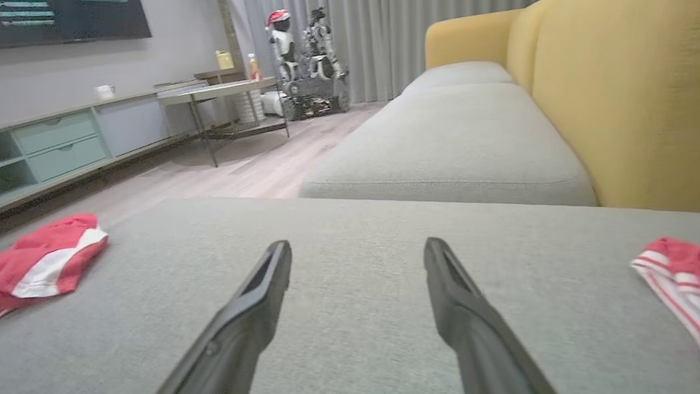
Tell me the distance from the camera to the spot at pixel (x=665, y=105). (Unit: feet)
1.4
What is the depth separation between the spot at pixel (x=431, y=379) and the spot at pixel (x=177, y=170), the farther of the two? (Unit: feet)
6.6
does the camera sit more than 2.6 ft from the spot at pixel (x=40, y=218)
yes
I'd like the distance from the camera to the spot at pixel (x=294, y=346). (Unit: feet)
0.7
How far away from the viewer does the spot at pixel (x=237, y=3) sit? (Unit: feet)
11.8
